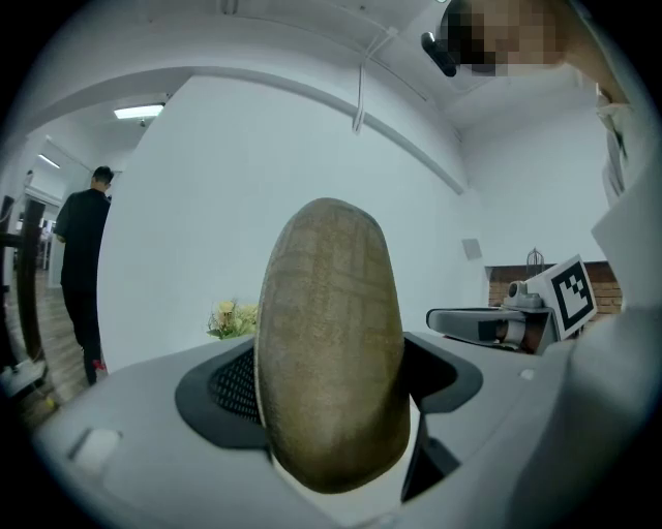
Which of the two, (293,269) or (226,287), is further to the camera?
(226,287)

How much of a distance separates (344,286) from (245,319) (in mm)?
386

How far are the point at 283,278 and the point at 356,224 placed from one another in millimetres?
51

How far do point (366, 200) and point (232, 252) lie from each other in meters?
0.603

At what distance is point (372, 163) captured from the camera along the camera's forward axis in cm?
73.1

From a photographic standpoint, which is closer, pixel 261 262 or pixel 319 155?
pixel 261 262

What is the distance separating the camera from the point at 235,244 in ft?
1.540

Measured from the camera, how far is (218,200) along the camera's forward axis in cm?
44.6

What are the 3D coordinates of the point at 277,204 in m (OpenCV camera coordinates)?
(-0.200, -0.214, 0.532)

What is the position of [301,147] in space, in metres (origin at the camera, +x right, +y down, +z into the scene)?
(-0.133, -0.496, 0.573)

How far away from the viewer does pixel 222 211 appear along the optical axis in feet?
1.483

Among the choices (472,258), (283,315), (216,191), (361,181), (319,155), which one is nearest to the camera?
(283,315)

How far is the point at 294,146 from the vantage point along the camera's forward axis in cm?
56.0

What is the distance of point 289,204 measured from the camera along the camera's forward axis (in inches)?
21.62

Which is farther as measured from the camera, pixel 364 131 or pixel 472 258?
pixel 472 258

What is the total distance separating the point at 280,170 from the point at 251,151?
0.144m

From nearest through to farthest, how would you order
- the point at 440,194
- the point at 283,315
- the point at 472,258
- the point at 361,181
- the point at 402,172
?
1. the point at 283,315
2. the point at 361,181
3. the point at 402,172
4. the point at 440,194
5. the point at 472,258

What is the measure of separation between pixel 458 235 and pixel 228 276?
1576mm

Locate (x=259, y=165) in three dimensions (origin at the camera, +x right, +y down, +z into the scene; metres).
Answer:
(-0.278, -0.367, 0.503)

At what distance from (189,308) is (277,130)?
2.511ft

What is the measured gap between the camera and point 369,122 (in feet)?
2.394

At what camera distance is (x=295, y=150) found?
0.561 meters

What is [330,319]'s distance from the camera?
0.060 m
